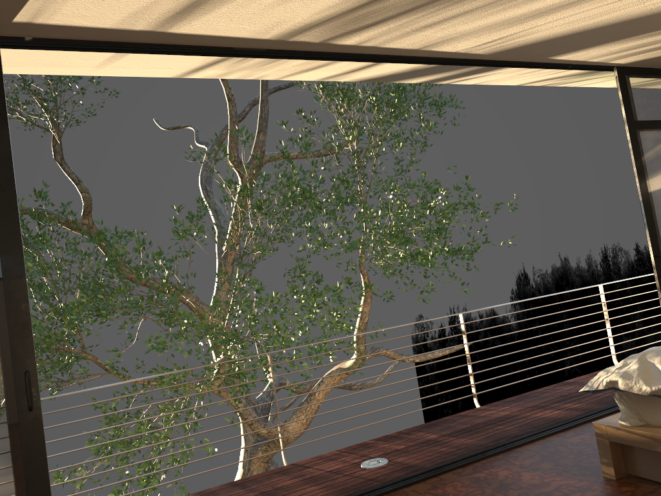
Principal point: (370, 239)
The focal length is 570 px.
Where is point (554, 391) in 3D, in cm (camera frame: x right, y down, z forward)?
(153, 126, 474)

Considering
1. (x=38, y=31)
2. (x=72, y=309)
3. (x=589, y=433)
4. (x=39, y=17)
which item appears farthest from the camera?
(x=72, y=309)

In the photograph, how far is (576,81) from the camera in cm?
496

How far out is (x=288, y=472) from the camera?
3703 millimetres

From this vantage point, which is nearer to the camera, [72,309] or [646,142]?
[646,142]

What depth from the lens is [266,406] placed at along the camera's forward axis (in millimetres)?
12054

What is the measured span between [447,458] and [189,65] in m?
2.82

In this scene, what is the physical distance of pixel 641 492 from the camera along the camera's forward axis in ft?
8.54

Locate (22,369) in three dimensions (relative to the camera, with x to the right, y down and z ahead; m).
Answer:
(-1.48, 0.56, 2.44)

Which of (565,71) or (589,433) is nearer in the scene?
(589,433)

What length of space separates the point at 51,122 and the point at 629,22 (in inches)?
337

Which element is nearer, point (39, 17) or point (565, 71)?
point (39, 17)

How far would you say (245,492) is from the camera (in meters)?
3.45

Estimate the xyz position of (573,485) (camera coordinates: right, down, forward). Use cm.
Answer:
(100, 121, 281)

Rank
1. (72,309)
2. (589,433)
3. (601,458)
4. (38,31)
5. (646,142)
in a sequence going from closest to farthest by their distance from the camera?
(38,31) → (601,458) → (589,433) → (646,142) → (72,309)

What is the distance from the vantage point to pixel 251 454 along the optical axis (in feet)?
36.7

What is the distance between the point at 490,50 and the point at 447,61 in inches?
11.4

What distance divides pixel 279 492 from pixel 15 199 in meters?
2.13

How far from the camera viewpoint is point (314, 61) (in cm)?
349

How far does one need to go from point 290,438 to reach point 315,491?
8009mm

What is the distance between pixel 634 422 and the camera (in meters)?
2.71

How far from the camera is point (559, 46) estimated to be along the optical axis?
11.9 feet

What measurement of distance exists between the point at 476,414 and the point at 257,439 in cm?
816
